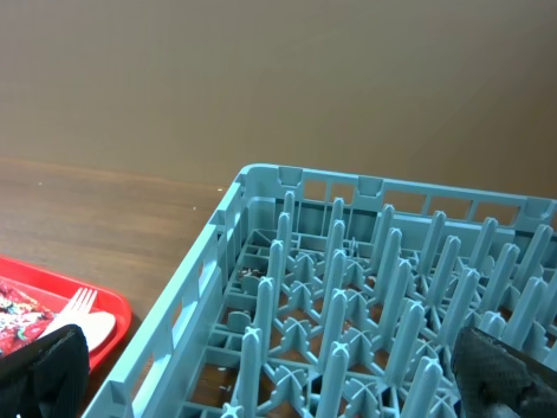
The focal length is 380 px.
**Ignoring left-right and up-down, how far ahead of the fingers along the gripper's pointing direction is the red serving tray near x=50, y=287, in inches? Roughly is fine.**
about 9 inches

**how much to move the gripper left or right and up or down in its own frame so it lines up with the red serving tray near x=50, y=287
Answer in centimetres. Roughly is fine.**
left 22 centimetres and down 16 centimetres

